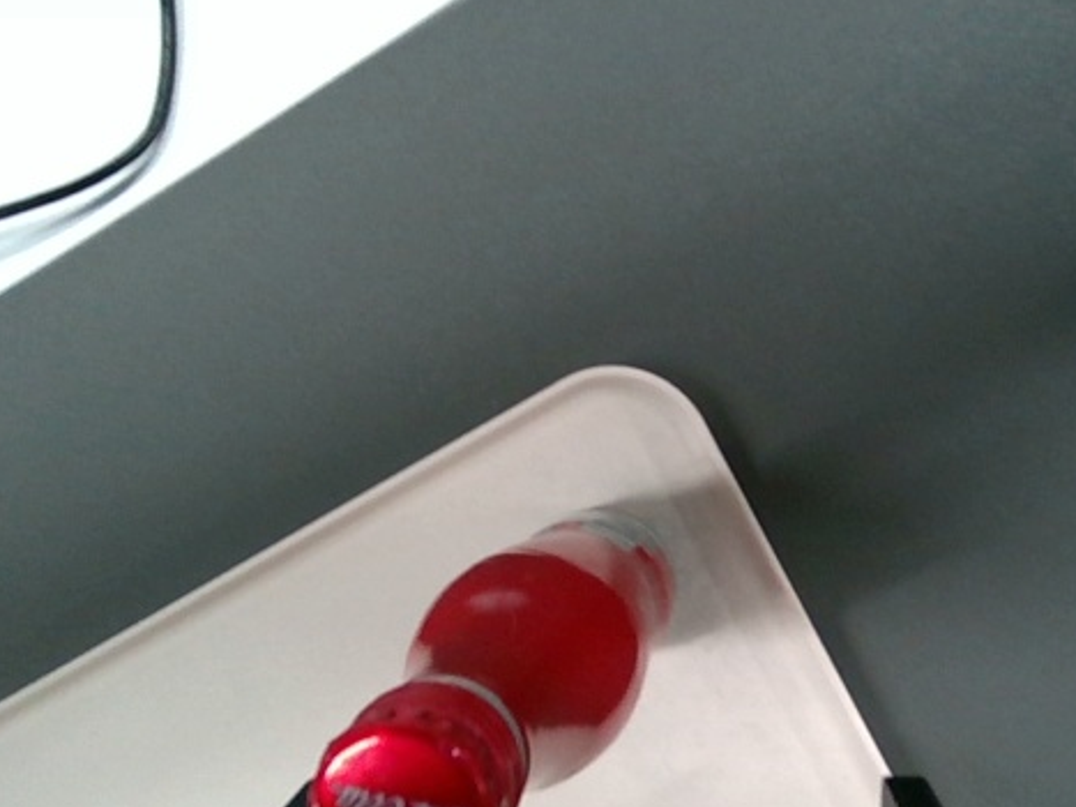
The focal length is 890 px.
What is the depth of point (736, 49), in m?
0.288
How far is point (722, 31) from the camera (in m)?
0.288
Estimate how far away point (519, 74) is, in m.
0.297
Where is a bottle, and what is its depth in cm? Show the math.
Pixel: (528, 651)
Edge pixels: (413, 642), (582, 767)
Apparent size = √((582 - 413)² + (767 - 642)²) = 210 px
Actual size ≈ 4.0 cm
Distance from the camera = focal length × actual size / apparent size = 890 × 4.0 / 210 = 17.0 cm
